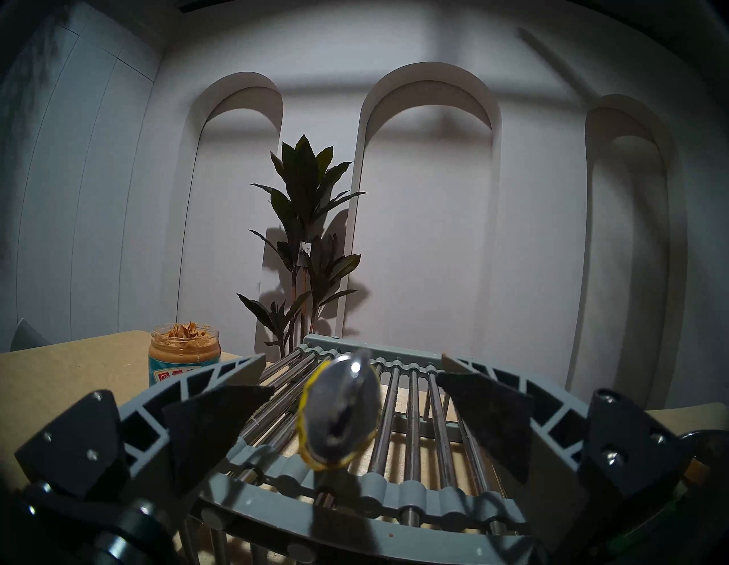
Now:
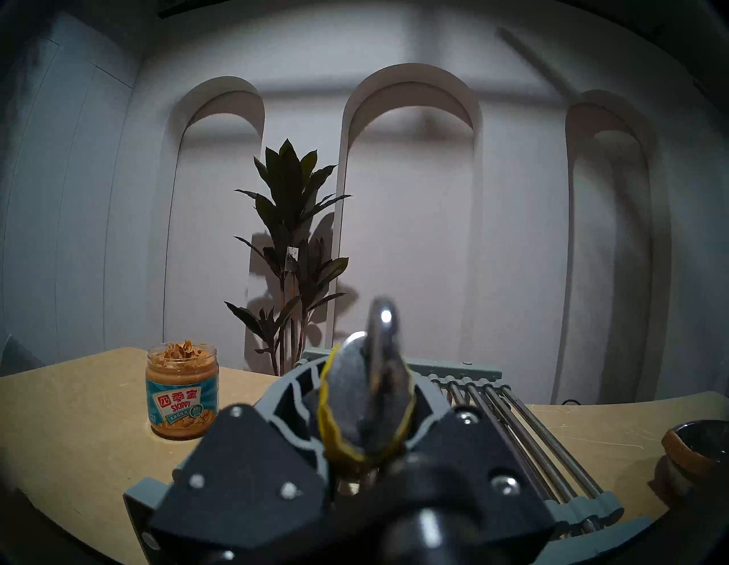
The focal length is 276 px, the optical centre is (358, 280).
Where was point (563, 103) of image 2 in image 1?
[582, 106]
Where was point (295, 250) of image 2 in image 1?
[308, 245]
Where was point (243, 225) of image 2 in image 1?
[258, 218]
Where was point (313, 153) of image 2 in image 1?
[329, 149]
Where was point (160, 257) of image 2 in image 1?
[176, 248]
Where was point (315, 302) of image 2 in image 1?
[326, 298]
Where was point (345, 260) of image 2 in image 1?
[358, 257]
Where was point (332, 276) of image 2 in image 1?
[343, 272]
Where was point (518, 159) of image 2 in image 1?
[536, 161]
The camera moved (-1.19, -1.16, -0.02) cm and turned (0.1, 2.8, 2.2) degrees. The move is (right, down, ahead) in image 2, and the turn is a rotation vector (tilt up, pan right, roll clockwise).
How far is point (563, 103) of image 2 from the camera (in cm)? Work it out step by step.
Match in image 1: (582, 106)
Lens distortion: too large to triangulate
Depth ≈ 136.8 cm
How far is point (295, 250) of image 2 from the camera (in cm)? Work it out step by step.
Match in image 1: (308, 245)
Lens distortion: small
Corrected for the turn = (308, 245) rotated by (-0.1, -2.8, -2.2) degrees = (293, 247)
Parallax in y = 247 − 250 = -3 px, too small to triangulate
Depth ≈ 143.3 cm
